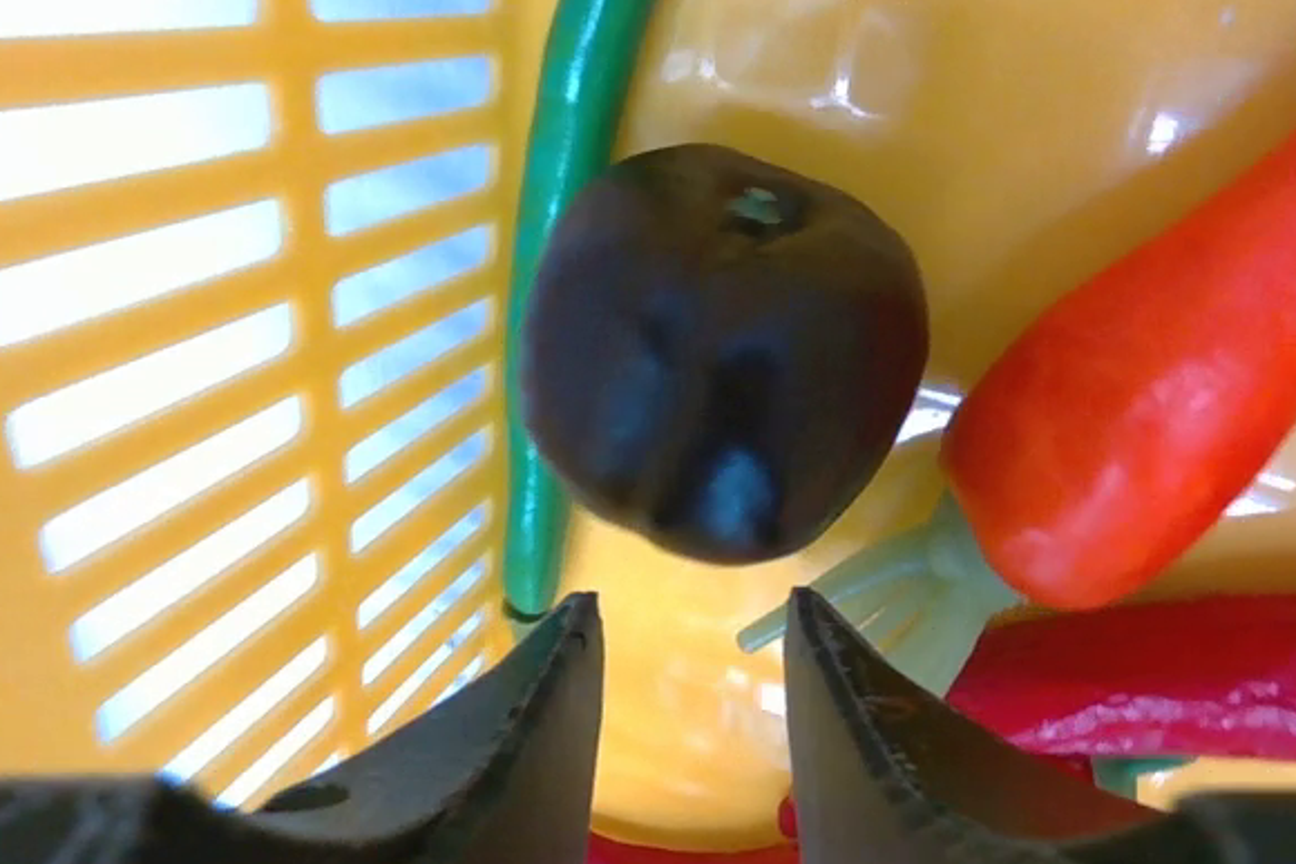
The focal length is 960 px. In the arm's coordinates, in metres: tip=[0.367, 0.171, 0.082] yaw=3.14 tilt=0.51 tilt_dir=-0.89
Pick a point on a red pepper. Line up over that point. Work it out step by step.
Red pepper: at (1122, 420)
Where the gripper would land: (773, 464)
Gap right in the image: about 0.058 m
Gap up in the image: about 0.032 m
Image right, in the arm's axes = (cos(yaw), sin(yaw)) = (cos(3.14), sin(3.14)) = (-1.000, 0.002)
Image up, in the arm's axes = (-sin(yaw), cos(yaw)) = (-0.002, -1.000)
Move = gap right * image right + gap up * image up = 0.058 * (-1.000, 0.002) + 0.032 * (-0.002, -1.000) = (-0.058, -0.032) m
Target = tip + move = (0.367, 0.171) + (-0.058, -0.032) = (0.309, 0.139) m
Distance to move = sqrt((-0.058)^2 + (-0.032)^2) = 0.066 m
Lined up to begin with (within 0.02 m)? 0.066 >= 0.02, so no
